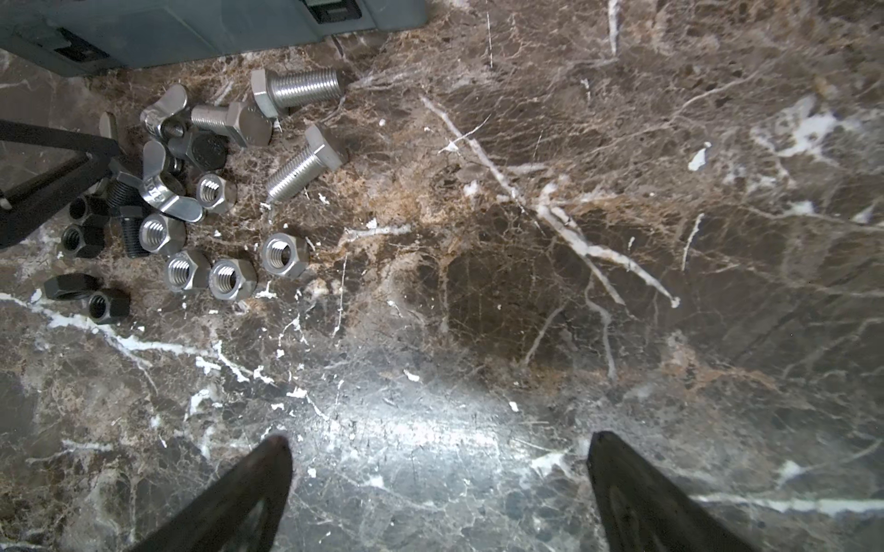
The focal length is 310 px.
After mirroring the image top-to-bottom, which would appear higher, the silver nut located at (x=231, y=277) or the silver screw located at (x=299, y=89)?
a) the silver nut
b) the silver screw
-> a) the silver nut
Which thirds line would the silver screw located at (x=299, y=89) have to cross the centre of the frame to reach: left or right?
a) left
b) right
-> b) right
If one sentence says the silver screw located at (x=299, y=89) is not left of centre and another says the silver screw located at (x=299, y=89) is not right of centre, which sentence is correct, the first or the second?
a) the second
b) the first
-> a) the second
